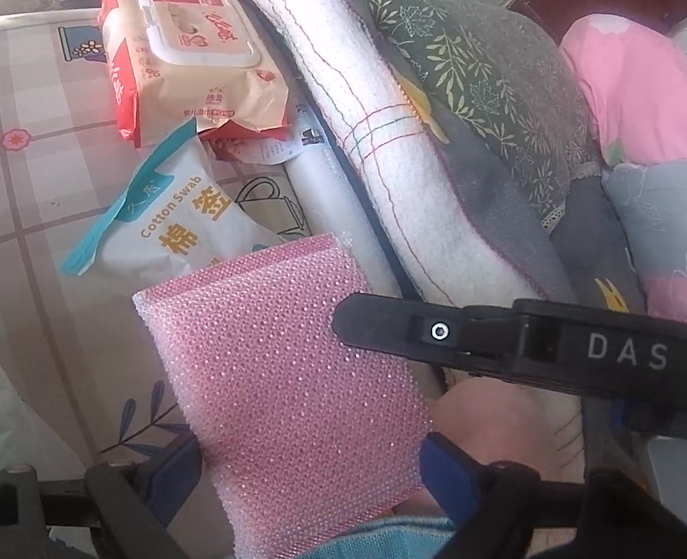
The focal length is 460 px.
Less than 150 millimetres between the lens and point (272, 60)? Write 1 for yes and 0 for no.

0

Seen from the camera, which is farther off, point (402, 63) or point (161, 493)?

point (402, 63)

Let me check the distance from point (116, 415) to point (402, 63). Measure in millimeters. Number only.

303

